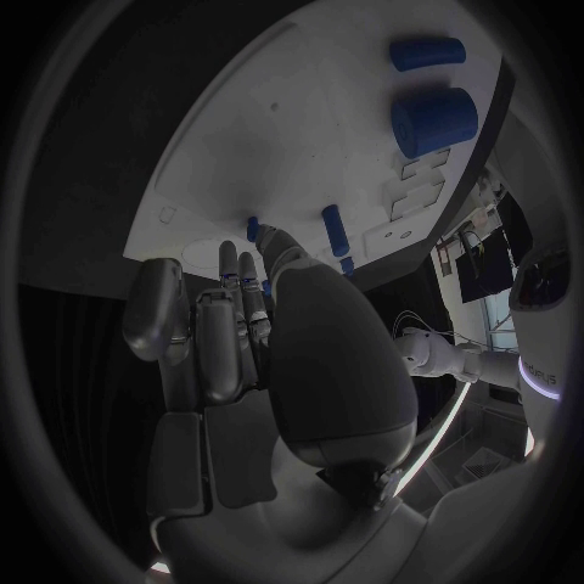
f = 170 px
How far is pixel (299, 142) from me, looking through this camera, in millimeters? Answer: approximately 84 millimeters
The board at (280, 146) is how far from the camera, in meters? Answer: approximately 0.084 meters
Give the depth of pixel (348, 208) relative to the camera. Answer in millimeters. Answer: approximately 155 millimeters
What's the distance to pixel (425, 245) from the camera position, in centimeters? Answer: approximately 34.4 centimeters
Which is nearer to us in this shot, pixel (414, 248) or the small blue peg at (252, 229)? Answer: the small blue peg at (252, 229)
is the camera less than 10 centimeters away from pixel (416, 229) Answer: no
